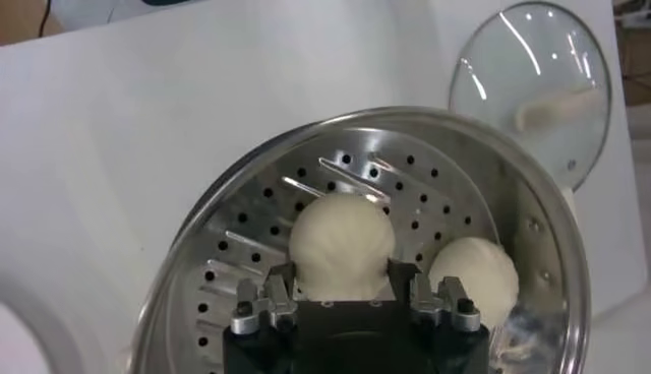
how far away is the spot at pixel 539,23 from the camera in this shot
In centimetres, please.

47.5 cm

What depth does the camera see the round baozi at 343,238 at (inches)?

9.0 in

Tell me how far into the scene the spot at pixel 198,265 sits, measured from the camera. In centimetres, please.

22.6 cm

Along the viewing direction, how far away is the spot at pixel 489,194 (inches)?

11.2 in

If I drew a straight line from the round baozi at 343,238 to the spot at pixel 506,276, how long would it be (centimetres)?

13.2 cm

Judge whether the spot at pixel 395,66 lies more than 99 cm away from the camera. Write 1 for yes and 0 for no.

0

